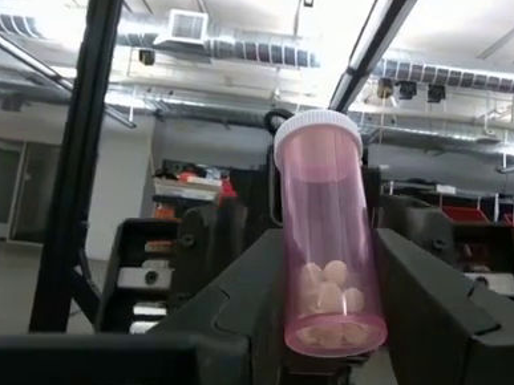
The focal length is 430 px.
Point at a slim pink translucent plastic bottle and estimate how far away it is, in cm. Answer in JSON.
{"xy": [334, 316], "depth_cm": 8.6}
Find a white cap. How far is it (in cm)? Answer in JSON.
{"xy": [314, 117], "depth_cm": 12.1}
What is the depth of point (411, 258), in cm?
8.6
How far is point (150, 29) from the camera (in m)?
3.46
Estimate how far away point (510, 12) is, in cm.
324.2
